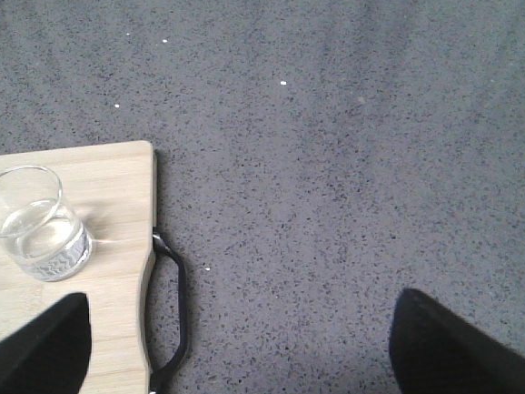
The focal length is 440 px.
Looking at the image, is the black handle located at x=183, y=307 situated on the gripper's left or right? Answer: left
